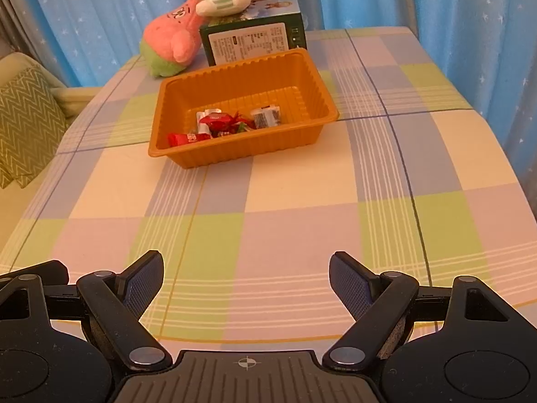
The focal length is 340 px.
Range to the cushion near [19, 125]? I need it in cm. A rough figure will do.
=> Maybe 115 cm.
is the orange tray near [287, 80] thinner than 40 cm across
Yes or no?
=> yes
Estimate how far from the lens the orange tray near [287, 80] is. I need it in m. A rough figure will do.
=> I'd estimate 0.62 m.
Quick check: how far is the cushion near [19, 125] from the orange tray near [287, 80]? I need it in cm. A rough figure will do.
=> I get 112 cm.
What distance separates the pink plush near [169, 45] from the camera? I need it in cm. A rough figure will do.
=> The camera is 71 cm from the pink plush near [169, 45].
